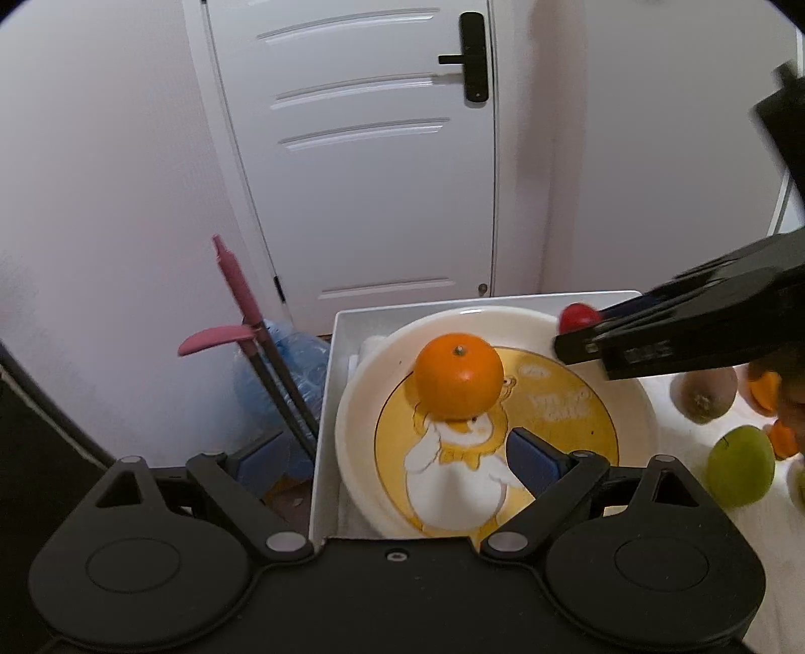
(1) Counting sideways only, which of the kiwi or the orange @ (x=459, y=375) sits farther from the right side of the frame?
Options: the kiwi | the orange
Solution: the orange
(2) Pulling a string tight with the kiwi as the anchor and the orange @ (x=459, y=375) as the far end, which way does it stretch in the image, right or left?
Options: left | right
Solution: left
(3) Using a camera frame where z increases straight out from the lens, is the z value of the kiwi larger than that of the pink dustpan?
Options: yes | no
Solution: no
